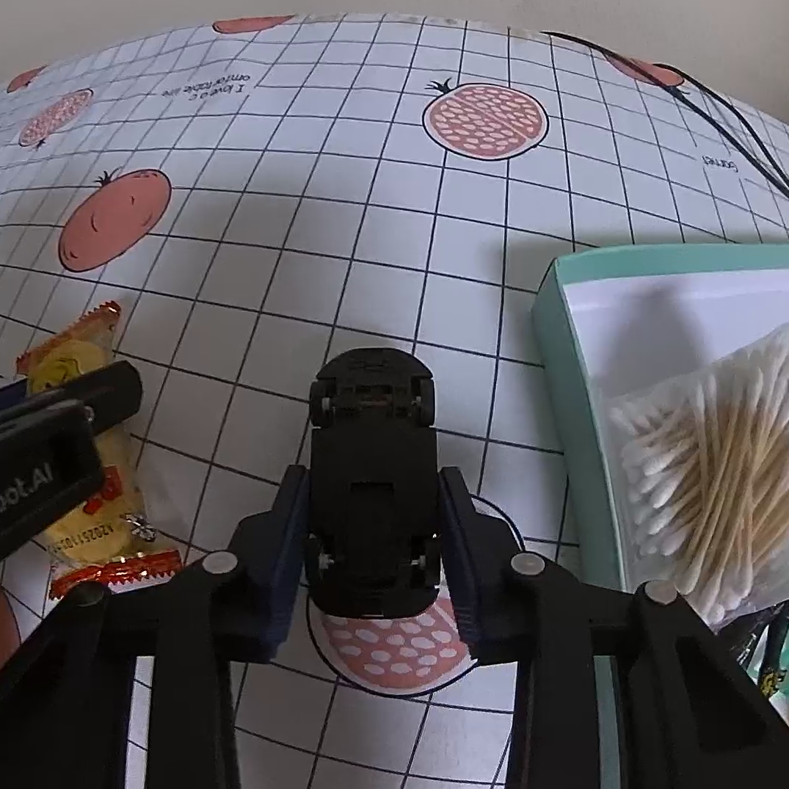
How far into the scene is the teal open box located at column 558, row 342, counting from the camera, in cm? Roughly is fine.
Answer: 13 cm
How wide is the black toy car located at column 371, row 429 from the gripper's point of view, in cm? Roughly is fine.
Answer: 3 cm
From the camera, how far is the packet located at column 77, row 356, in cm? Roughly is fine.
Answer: 14 cm
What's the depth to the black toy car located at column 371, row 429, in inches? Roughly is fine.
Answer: 5 in
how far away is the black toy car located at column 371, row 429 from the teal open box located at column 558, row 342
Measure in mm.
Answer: 64 mm
